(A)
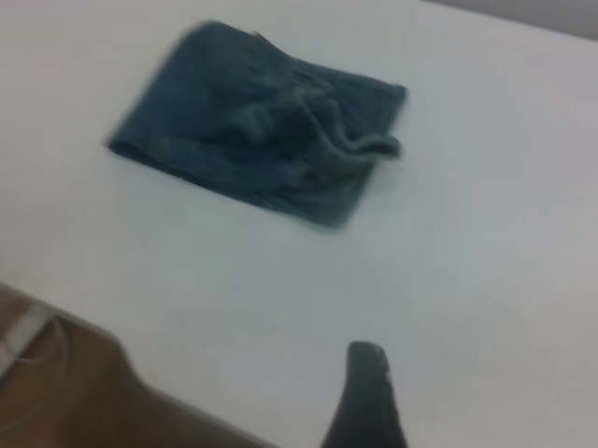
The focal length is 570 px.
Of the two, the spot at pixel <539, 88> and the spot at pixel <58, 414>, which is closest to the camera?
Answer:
spot at pixel <539, 88>
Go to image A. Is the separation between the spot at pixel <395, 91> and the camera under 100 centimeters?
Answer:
Yes.
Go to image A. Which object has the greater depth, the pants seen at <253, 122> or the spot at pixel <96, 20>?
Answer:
spot at pixel <96, 20>
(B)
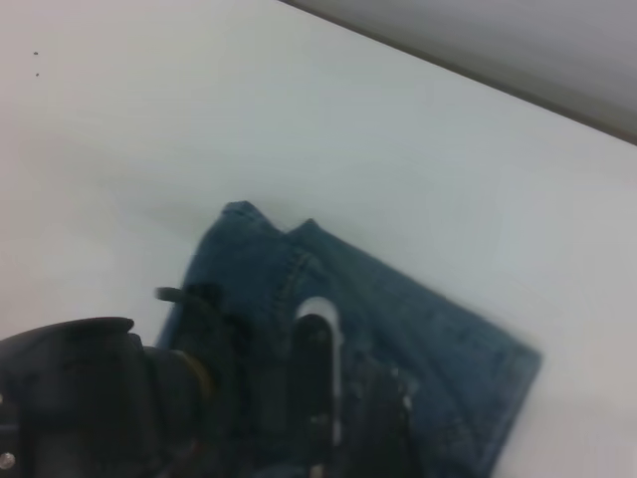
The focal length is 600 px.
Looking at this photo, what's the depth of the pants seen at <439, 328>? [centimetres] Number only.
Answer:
46.2
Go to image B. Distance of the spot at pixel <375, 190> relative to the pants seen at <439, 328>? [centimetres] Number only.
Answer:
12.7
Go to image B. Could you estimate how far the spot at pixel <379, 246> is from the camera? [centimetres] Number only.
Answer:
49.4
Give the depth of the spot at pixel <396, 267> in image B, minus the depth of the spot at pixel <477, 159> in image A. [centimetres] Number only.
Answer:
-10.2
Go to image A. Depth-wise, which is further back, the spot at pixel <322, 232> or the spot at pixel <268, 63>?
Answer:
spot at pixel <268, 63>
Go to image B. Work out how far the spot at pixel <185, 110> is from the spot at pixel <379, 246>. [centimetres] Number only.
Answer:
22.7
